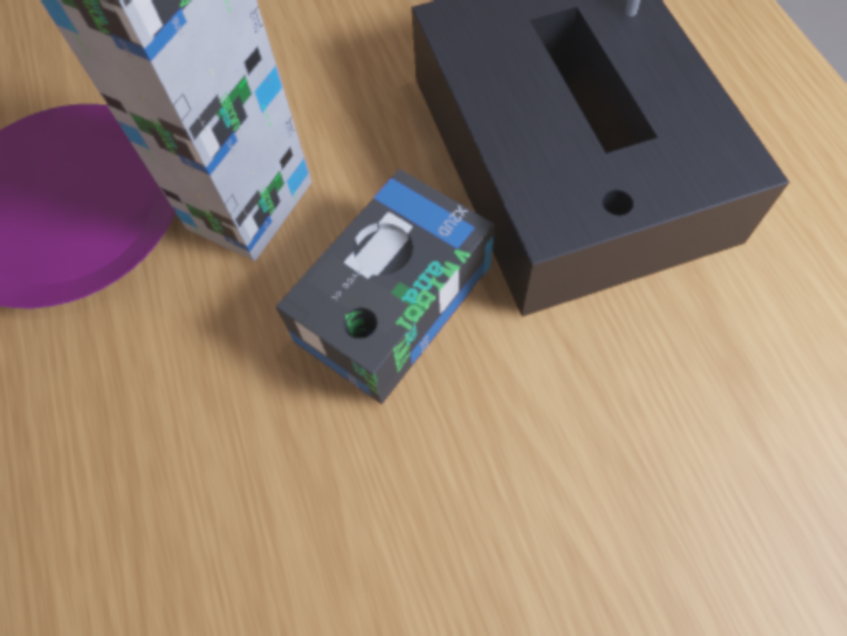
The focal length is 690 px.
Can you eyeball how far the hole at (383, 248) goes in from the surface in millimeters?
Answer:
about 6 mm
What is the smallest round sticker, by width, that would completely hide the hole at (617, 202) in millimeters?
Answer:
about 14 mm
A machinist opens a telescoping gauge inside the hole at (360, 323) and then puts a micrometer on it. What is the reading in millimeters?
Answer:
about 15 mm
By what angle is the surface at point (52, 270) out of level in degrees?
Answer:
about 0 degrees
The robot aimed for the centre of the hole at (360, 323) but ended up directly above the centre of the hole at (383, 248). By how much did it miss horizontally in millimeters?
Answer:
about 38 mm
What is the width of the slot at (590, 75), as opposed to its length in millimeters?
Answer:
about 27 mm
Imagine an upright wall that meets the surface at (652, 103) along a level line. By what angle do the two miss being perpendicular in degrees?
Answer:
about 0 degrees
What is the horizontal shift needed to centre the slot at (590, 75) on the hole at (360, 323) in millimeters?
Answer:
about 167 mm
